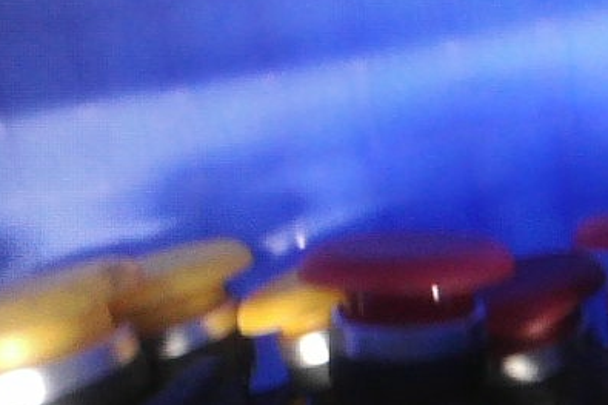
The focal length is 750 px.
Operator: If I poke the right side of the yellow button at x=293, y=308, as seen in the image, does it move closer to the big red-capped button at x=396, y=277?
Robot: No.
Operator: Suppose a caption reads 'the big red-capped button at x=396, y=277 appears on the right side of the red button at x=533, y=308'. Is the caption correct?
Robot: No.
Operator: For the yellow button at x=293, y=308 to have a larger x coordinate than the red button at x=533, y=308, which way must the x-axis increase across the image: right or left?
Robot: Left.
